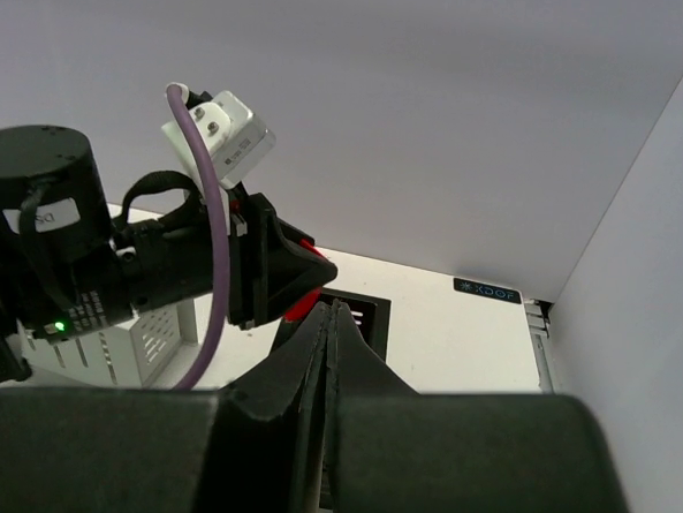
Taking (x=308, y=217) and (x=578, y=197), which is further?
(x=308, y=217)

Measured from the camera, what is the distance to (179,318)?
535 mm

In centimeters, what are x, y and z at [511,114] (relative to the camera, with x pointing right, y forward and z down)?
(22.1, 58.2, -18.4)

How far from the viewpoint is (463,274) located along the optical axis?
741 mm

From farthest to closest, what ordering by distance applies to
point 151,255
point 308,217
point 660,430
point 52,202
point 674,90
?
1. point 308,217
2. point 674,90
3. point 660,430
4. point 151,255
5. point 52,202

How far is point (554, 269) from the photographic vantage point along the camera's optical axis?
27.63 inches

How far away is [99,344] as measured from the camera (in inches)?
17.08

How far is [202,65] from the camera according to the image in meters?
0.619

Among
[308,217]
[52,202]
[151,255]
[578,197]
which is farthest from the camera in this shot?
[308,217]

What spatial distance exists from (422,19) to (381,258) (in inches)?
14.12

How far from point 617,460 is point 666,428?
8.0 centimetres

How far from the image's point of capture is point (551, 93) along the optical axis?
0.559 metres

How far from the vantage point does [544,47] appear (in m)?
0.532

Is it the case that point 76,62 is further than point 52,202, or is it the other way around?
point 76,62

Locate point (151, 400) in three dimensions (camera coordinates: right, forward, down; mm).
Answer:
(-14, 34, 11)

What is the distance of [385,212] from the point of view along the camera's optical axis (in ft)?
2.294

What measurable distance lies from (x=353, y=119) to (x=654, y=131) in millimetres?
385

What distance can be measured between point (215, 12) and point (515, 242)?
1.733ft

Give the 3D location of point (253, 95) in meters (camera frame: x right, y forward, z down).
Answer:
(-0.121, 0.630, -0.223)

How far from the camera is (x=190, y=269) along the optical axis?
280 millimetres

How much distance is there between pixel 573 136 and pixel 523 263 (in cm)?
20.9

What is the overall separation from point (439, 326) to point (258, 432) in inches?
24.69

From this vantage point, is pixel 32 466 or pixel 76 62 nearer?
pixel 32 466
